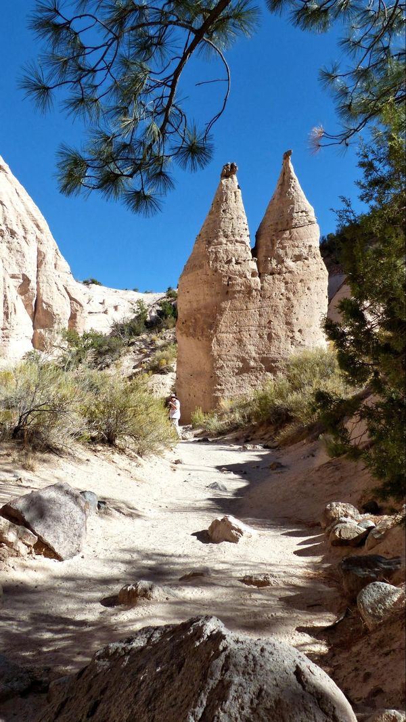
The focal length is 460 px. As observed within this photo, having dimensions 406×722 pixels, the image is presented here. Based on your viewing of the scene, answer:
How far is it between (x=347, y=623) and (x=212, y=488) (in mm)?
4016

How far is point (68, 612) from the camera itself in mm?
2691

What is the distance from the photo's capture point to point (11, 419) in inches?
205

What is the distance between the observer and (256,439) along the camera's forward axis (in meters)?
10.4

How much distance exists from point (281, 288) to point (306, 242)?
1.59 metres

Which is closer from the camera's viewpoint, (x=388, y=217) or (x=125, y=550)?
(x=388, y=217)

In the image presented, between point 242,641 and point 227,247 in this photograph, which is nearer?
point 242,641

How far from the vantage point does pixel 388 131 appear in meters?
2.66

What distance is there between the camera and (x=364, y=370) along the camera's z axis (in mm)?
2264

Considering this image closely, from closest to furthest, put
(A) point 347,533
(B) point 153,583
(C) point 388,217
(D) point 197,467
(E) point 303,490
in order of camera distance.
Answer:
(C) point 388,217
(B) point 153,583
(A) point 347,533
(E) point 303,490
(D) point 197,467

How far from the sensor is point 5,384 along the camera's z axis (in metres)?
5.72

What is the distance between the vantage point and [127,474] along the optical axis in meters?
5.91

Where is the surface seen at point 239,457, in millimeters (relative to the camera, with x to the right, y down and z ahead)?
(670, 1778, 8453)

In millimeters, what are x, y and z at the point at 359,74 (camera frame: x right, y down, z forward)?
(1493, -2728, 4355)

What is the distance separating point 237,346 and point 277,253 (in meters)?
2.96

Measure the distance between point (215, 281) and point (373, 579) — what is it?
10957 millimetres

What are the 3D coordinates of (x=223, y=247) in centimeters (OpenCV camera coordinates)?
(58, -321, 1291)

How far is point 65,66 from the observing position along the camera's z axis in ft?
13.5

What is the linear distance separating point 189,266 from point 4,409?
9024mm

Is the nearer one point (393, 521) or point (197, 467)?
point (393, 521)

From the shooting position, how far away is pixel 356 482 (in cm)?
505

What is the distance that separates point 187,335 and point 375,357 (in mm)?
11085

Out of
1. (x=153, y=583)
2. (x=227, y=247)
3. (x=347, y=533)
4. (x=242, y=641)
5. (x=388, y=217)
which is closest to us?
(x=242, y=641)
